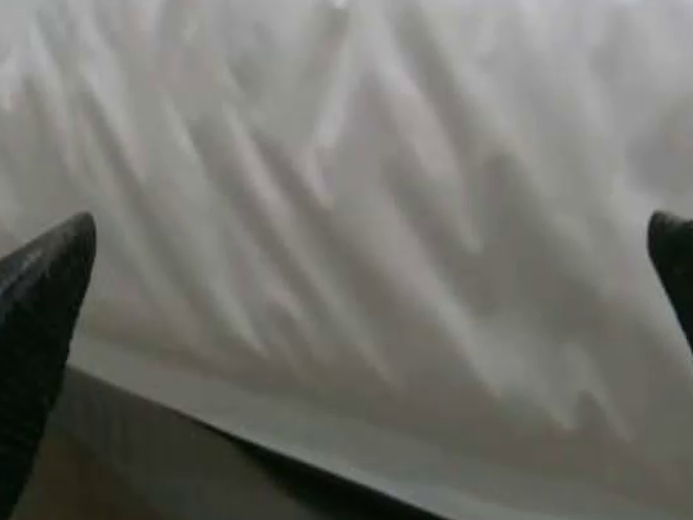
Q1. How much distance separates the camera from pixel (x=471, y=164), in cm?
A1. 39.0

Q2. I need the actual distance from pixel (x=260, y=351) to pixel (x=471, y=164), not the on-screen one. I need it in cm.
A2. 20.5

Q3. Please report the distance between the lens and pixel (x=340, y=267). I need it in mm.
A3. 441

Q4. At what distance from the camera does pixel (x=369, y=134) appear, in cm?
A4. 41.1

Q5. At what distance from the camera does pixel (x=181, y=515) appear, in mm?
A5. 704

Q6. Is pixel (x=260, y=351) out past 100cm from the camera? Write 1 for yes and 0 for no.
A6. 0

